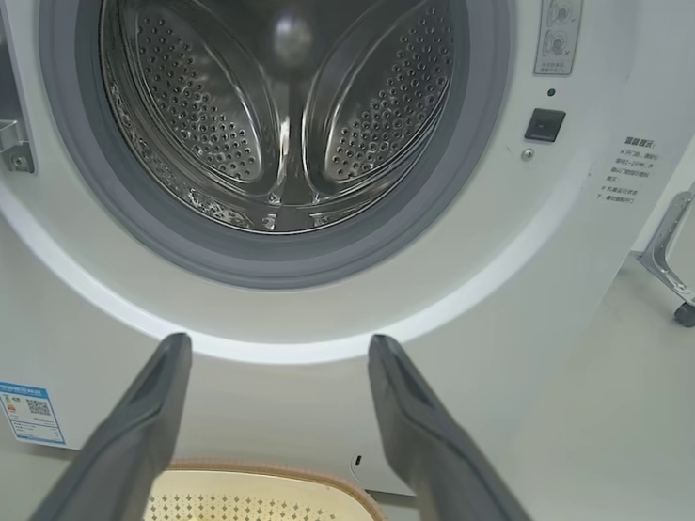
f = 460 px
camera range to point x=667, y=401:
84.0 centimetres
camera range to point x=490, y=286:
39.6 centimetres
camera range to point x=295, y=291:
41.6 centimetres
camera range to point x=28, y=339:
41.4 centimetres
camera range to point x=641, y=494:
66.6 centimetres
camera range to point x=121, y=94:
34.4 centimetres
